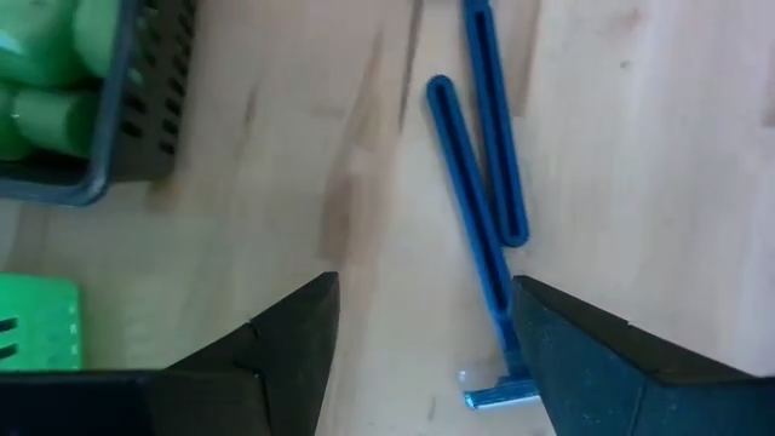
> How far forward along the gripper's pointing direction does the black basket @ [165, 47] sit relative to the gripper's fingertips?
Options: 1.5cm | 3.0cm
3.0cm
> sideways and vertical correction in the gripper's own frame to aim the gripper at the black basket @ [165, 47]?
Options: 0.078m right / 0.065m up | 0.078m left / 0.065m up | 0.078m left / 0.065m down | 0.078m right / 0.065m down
0.078m left / 0.065m up
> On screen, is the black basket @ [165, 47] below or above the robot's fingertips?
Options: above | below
above
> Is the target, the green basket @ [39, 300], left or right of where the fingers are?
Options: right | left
left
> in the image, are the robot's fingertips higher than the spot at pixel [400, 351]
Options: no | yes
yes
